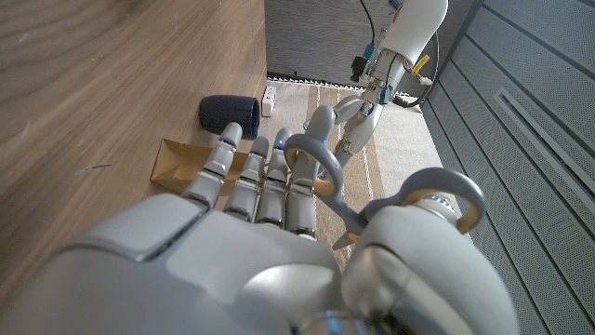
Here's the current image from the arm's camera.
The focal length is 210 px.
Distance, the paper bag at (177, 160) to the surface at (530, 35)? -> 209.4 centimeters
Estimate depth: the paper bag at (177, 160). -> 31.5 centimeters
In this image, which is closer: the surface at (77, 143) or the surface at (530, 35)? -> the surface at (77, 143)
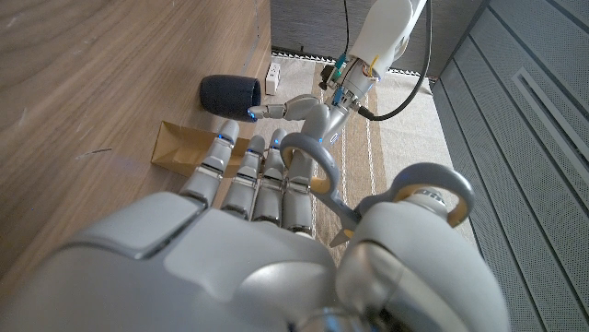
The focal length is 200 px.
Distance, the surface at (145, 26) to the wall socket at (275, 75)? -> 76.6 centimeters
Estimate depth: the wall socket at (275, 75). -> 97.0 centimeters
In this image, which is closer: the surface at (512, 82) or the surface at (335, 46)? -> the surface at (512, 82)
